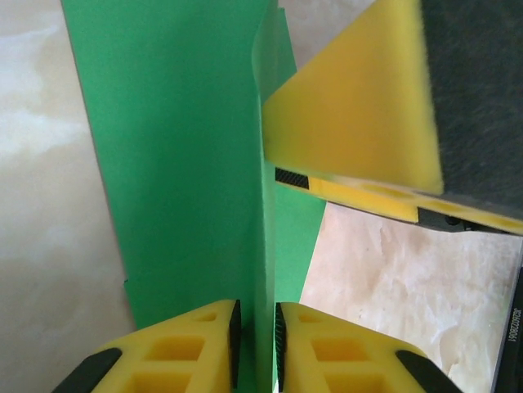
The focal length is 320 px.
end effector move to the paper @ <181, 164> (L/R, U/D, F/B):
2.5 cm to the left, 3.7 cm up, 2.6 cm forward.
